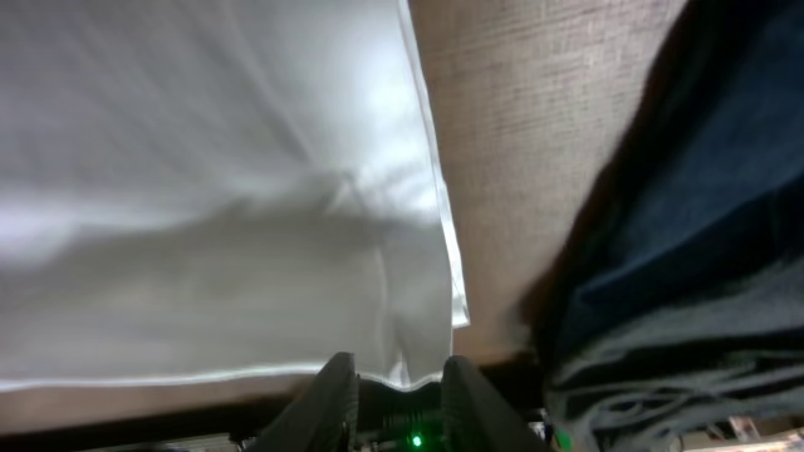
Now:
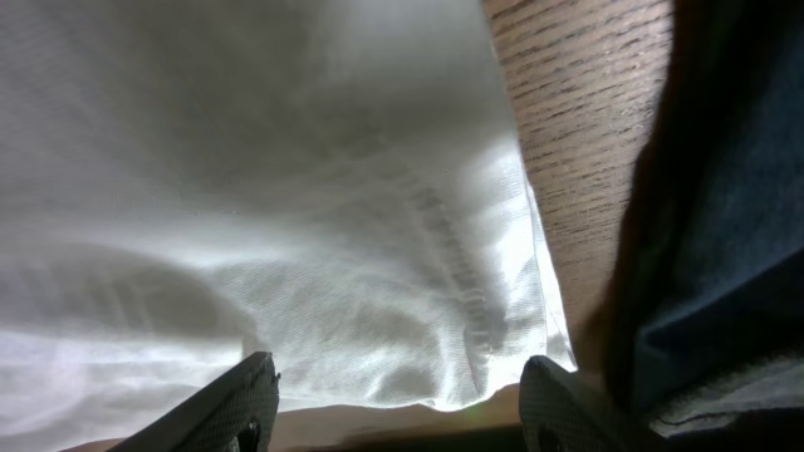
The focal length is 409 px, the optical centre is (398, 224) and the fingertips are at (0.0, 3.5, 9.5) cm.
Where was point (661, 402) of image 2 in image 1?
[581, 341]
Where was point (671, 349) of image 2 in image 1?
[595, 303]
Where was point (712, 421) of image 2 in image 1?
[612, 354]
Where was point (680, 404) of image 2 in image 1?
[594, 342]
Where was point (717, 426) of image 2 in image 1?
[614, 357]
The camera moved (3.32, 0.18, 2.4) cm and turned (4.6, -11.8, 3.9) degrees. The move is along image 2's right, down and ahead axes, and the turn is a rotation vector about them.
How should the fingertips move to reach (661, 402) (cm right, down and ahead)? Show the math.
Same point in image 1: (581, 341)
Lens distortion: small
With the camera's turn undone = (581, 341) rotated by (-4.6, 11.8, -3.9) degrees = (712, 378)
Shift in x = 712 - 661 = 51 px
Pixels from centre = 712 - 398 = 314 px
Depth = (focal length * move right - pixels from centre * move ahead) / shift = (409 * 3.32 - 314 * 2.4) / 51 = (1357.88 - 753.6) / 51 = 604.28 / 51 = 11.8 cm
Right of the camera: about 7.7 cm
Down from the camera: about 5.3 cm
From the fingertips = (right, down, depth) - fingertips = (7.7, 5.3, 11.8) - (0.0, 3.5, 9.5) = (7.7, 1.8, 2.3) cm
Between the fingers? no
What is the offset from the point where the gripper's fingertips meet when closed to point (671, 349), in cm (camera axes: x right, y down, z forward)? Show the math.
Same point in image 1: (595, 303)
Lens distortion: small
With the camera's turn undone = (595, 303) rotated by (-4.6, 11.8, -3.9) degrees = (725, 332)
Shift in x = 725 - 671 = 54 px
Pixels from centre = 725 - 398 = 327 px
Depth = (focal length * move right - pixels from centre * move ahead) / shift = (409 * 3.32 - 327 * 2.4) / 54 = (1357.88 - 784.8) / 54 = 573.08 / 54 = 10.6 cm
Right of the camera = (x - centre x) * depth / focal length = (671 - 398) * 10.6 / 409 = 7.1 cm
Down from the camera = (y - centre y) * depth / focal length = (349 - 224) * 10.6 / 409 = 3.2 cm
From the fingertips = (right, down, depth) - fingertips = (7.1, 3.2, 10.6) - (0.0, 3.5, 9.5) = (7.1, -0.3, 1.1) cm
Between the fingers? no
